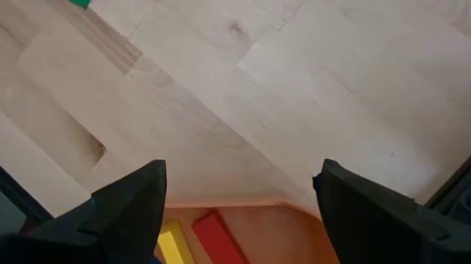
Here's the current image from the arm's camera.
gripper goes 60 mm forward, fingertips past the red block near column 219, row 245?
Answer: No
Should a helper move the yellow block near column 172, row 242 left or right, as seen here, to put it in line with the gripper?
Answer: right
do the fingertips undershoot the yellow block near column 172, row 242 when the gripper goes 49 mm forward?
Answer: Yes
